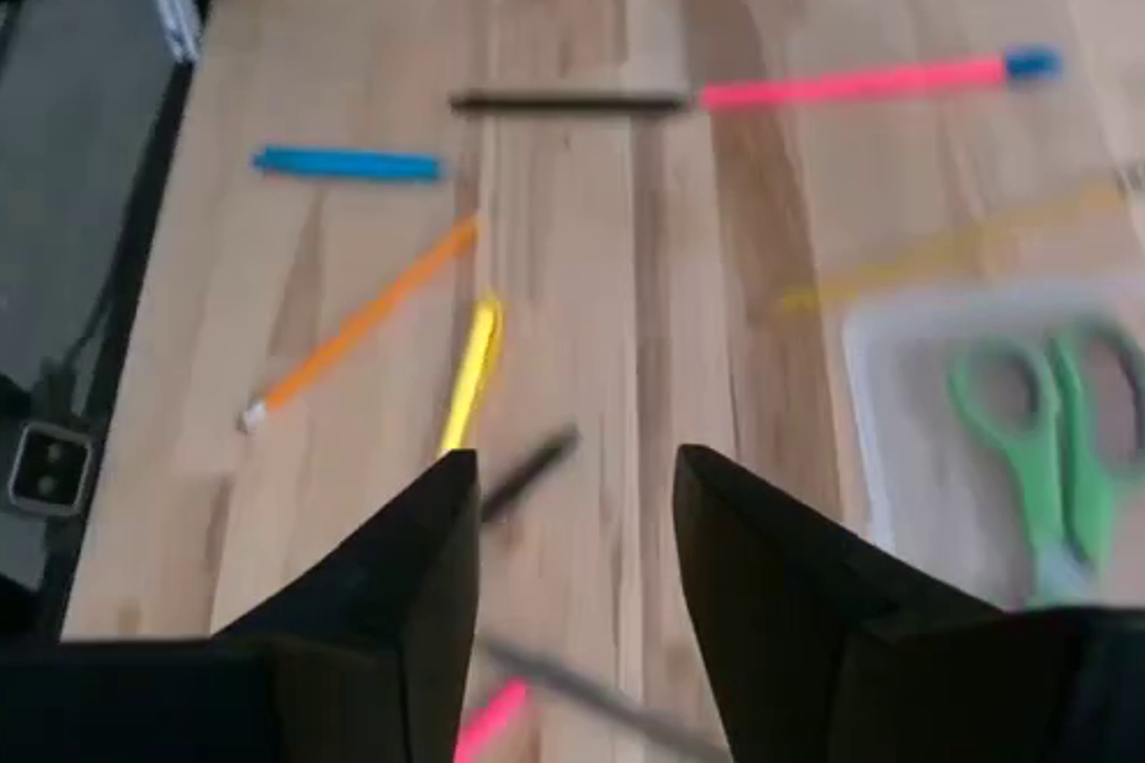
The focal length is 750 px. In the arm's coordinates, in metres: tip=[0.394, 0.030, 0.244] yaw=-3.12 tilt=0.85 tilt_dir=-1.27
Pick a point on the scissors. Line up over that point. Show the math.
Scissors: pixel (1072, 482)
Going straight down, the gripper lands at: (696, 627)
Offset right in the picture ≈ 0.149 m
Offset up in the picture ≈ 0.049 m
Picture right, in the arm's axes = (cos(yaw), sin(yaw)) = (cos(-3.12), sin(-3.12)) = (-1.000, -0.022)
Picture up, in the arm's axes = (-sin(yaw), cos(yaw)) = (0.022, -1.000)
Move = offset right * picture right + offset up * picture up = 0.149 * (-1.000, -0.022) + 0.049 * (0.022, -1.000) = (-0.148, -0.052) m
Target = tip + move = (0.394, 0.030) + (-0.148, -0.052) = (0.246, -0.022) m
Length of the move = sqrt((-0.148)^2 + (-0.052)^2) = 0.157 m
Lined up before moving (within 0.02 m)? 0.157 >= 0.02, so no
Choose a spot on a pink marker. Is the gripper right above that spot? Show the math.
Pink marker: pixel (1030, 61)
Going straight down, the gripper lands at: (696, 627)
Offset right in the picture ≈ 0.191 m
Offset up in the picture ≈ 0.258 m
Picture right, in the arm's axes = (cos(yaw), sin(yaw)) = (cos(-3.12), sin(-3.12)) = (-1.000, -0.022)
Picture up, in the arm's axes = (-sin(yaw), cos(yaw)) = (0.022, -1.000)
Move = offset right * picture right + offset up * picture up = 0.191 * (-1.000, -0.022) + 0.258 * (0.022, -1.000) = (-0.185, -0.262) m
Target = tip + move = (0.394, 0.030) + (-0.185, -0.262) = (0.209, -0.232) m
Length of the move = sqrt((-0.185)^2 + (-0.262)^2) = 0.321 m
Lined up (within 0.02 m)? 0.321 >= 0.02, so no
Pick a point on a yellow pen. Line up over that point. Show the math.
Yellow pen: pixel (479, 354)
Going straight down, the gripper lands at: (696, 627)
Offset right in the picture ≈ -0.094 m
Offset up in the picture ≈ 0.135 m
Picture right, in the arm's axes = (cos(yaw), sin(yaw)) = (cos(-3.12), sin(-3.12)) = (-1.000, -0.022)
Picture up, in the arm's axes = (-sin(yaw), cos(yaw)) = (0.022, -1.000)
Move = offset right * picture right + offset up * picture up = -0.094 * (-1.000, -0.022) + 0.135 * (0.022, -1.000) = (0.097, -0.133) m
Target = tip + move = (0.394, 0.030) + (0.097, -0.133) = (0.491, -0.103) m
Length of the move = sqrt(0.097^2 + (-0.133)^2) = 0.165 m
Lined up before moving (within 0.02 m)? 0.165 >= 0.02, so no
